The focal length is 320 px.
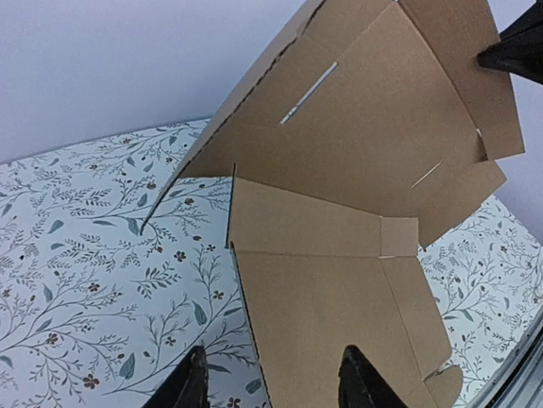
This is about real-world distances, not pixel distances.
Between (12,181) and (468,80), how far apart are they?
70.0cm

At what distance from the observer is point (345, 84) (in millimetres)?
219

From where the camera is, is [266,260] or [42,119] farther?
[42,119]

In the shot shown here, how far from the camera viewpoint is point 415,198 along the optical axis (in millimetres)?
422

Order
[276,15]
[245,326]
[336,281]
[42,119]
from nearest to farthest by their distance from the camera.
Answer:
[336,281] < [245,326] < [42,119] < [276,15]

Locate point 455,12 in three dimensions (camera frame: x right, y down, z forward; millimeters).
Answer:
(129, -133, 172)

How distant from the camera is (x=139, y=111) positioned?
593 mm

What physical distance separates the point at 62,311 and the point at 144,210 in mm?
202

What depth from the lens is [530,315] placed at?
0.429 m

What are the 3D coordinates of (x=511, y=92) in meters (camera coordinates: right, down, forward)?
(0.238, -0.109, 0.244)

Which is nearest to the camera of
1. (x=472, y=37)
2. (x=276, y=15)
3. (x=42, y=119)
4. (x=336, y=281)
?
(x=472, y=37)

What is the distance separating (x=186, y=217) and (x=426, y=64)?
386 millimetres

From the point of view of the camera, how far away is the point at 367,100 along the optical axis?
241mm

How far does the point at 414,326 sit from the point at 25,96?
0.720 metres

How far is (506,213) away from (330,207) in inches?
22.36

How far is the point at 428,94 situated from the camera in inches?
10.01

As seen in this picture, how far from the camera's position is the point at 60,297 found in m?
0.349

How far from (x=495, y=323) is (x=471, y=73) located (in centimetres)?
41.0

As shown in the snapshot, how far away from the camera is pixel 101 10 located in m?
0.416

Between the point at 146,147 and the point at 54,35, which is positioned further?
the point at 146,147

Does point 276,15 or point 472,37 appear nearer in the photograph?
point 472,37

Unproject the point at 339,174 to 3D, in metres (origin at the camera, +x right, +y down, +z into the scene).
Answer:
(0.067, -0.029, 0.311)

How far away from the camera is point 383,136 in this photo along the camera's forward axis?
0.288 meters
